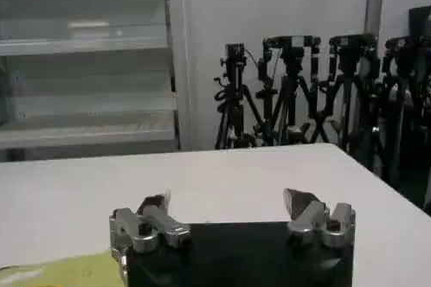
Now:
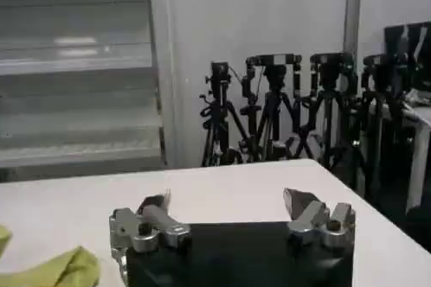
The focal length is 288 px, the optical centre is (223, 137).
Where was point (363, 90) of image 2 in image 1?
[384, 75]
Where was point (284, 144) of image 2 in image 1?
[299, 130]
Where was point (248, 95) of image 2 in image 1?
[264, 78]
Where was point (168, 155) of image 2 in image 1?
[182, 138]
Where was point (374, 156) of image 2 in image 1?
[393, 143]
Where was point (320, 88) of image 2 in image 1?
[339, 72]
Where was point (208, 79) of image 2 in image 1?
[223, 62]
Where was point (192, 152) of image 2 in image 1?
[206, 136]
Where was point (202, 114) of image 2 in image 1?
[217, 98]
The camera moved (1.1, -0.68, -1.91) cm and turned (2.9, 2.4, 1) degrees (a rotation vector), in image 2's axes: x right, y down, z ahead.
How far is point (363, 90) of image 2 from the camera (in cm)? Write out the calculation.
Match in image 1: (384, 75)
Lens distortion: small
Without the rotation = (384, 75) rotated by (-2.9, -2.4, -1) degrees = (366, 89)
Shift in x = 366 - 363 = 3 px, too small to triangulate
Depth by eye ≈ 156.3 cm
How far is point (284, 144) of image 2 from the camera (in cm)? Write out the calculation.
Match in image 1: (299, 130)
Lens distortion: small
Without the rotation = (299, 130) rotated by (-2.9, -2.4, -1) degrees = (286, 143)
Shift in x = 286 - 284 = 2 px, too small to triangulate
Depth by eye ≈ 148.5 cm
